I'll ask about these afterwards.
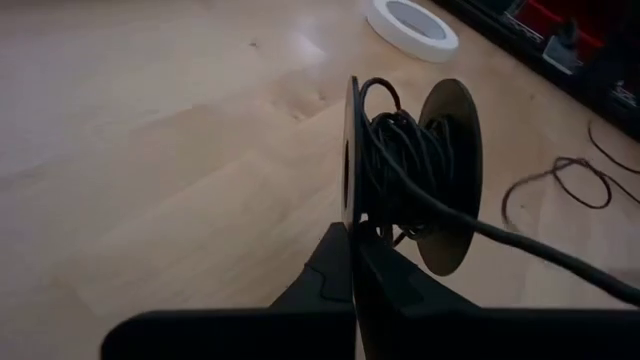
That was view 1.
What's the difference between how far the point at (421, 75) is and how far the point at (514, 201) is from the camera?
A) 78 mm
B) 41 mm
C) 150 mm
A

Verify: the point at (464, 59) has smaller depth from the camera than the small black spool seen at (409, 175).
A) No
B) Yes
A

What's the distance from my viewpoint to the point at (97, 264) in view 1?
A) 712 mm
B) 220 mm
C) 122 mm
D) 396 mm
C

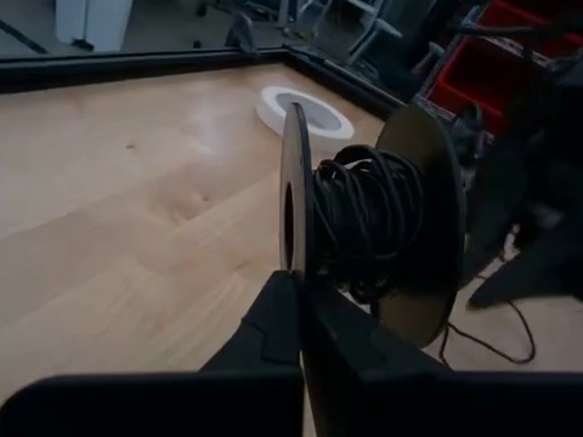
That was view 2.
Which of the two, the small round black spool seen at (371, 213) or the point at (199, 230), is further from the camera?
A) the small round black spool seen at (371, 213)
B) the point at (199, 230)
B

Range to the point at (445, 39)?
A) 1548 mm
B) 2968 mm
B

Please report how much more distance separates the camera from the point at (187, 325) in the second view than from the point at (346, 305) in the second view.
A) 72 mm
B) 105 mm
B

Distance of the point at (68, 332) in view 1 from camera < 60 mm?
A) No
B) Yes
A

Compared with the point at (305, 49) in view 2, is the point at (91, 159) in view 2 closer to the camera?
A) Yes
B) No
A

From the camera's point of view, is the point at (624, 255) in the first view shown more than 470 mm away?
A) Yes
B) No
B

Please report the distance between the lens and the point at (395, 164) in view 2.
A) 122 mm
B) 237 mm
A

